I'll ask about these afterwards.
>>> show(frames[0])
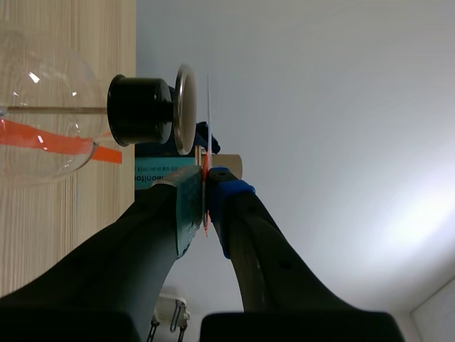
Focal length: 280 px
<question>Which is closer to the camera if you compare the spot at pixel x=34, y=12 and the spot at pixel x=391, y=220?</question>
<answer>spot at pixel x=34, y=12</answer>
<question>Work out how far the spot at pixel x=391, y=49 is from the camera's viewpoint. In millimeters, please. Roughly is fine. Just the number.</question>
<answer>897</answer>
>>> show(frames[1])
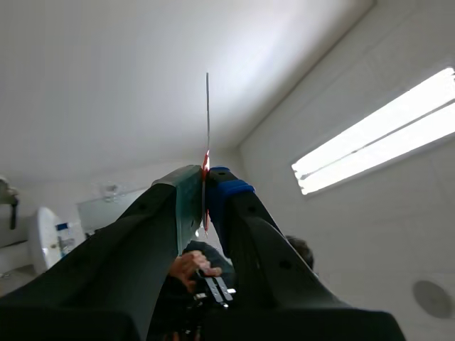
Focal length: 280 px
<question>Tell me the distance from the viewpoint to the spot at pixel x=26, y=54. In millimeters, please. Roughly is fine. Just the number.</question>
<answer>1059</answer>
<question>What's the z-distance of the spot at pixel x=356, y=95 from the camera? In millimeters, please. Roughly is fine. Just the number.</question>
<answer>1571</answer>
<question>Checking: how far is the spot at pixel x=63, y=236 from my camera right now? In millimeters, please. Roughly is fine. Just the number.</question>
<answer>2170</answer>
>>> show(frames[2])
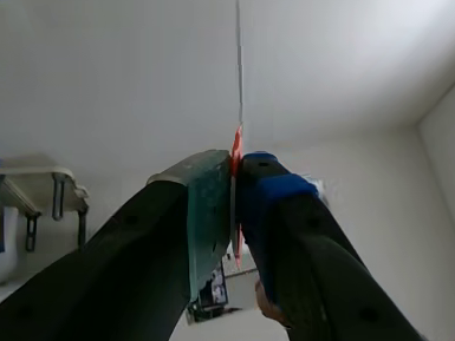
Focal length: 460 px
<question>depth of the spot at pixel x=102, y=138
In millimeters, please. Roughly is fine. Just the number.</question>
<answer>2044</answer>
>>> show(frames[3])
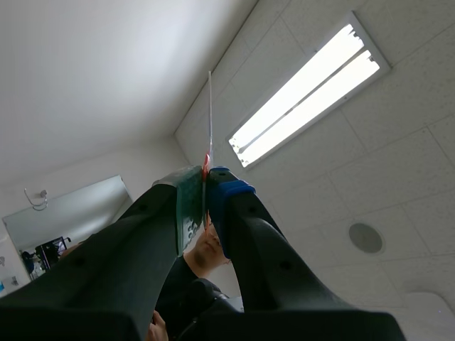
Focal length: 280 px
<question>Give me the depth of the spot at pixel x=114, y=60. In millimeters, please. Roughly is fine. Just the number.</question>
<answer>1463</answer>
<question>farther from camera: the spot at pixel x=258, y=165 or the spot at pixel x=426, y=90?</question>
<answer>spot at pixel x=258, y=165</answer>
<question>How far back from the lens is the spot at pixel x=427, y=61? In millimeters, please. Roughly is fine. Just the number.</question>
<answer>1097</answer>
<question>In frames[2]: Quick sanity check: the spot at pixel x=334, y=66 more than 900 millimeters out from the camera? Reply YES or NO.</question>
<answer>YES</answer>
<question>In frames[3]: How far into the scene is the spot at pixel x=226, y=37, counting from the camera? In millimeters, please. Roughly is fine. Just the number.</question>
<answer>1776</answer>
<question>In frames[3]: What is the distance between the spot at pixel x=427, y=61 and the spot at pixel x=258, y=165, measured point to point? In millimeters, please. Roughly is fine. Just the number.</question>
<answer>1207</answer>
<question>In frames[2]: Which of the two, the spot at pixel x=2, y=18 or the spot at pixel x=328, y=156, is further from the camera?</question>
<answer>spot at pixel x=328, y=156</answer>
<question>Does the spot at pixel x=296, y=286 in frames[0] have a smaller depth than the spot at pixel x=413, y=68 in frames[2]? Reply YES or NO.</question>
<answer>YES</answer>
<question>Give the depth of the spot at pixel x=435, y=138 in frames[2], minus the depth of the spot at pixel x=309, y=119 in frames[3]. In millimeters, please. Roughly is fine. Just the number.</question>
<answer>910</answer>
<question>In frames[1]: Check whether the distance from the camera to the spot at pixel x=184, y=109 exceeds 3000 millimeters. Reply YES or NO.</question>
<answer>NO</answer>
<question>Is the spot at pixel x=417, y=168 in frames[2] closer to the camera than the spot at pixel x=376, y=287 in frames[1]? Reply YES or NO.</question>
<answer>NO</answer>
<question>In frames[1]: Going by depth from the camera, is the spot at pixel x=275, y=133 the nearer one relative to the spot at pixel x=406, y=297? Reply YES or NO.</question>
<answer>NO</answer>
